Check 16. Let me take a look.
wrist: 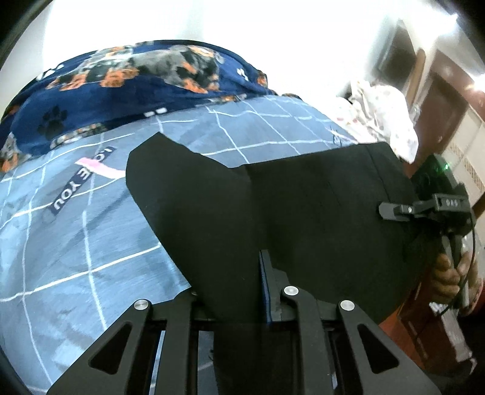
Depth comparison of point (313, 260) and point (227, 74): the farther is point (227, 74).
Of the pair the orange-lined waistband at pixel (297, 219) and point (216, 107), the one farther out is point (216, 107).
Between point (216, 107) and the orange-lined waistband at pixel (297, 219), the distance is 351 millimeters.
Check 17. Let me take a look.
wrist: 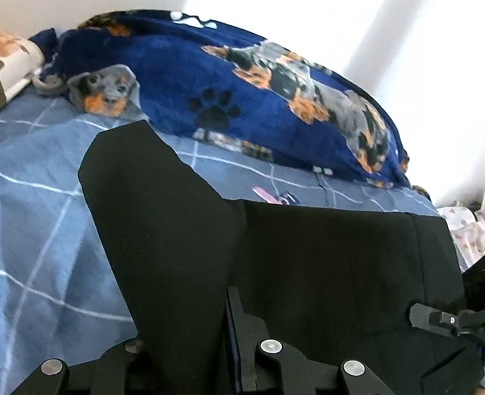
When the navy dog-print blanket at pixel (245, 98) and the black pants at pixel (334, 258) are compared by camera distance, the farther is the navy dog-print blanket.
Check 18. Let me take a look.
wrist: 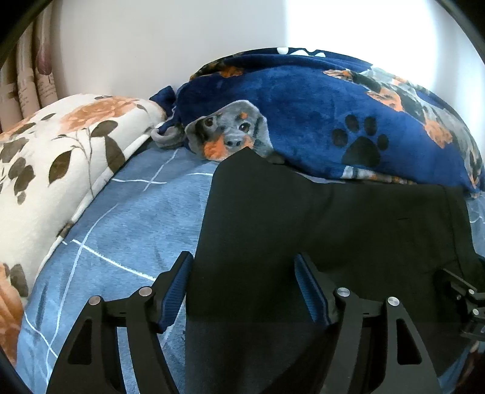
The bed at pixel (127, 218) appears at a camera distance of 158 millimeters.
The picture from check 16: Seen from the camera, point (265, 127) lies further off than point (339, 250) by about 243 millimeters.
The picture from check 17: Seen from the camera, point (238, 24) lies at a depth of 477 millimeters.
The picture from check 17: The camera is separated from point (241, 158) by 419 millimeters.
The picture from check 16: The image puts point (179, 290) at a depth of 152 millimeters.
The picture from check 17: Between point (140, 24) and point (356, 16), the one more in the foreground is point (140, 24).
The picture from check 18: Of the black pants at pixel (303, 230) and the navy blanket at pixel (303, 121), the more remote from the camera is the navy blanket.
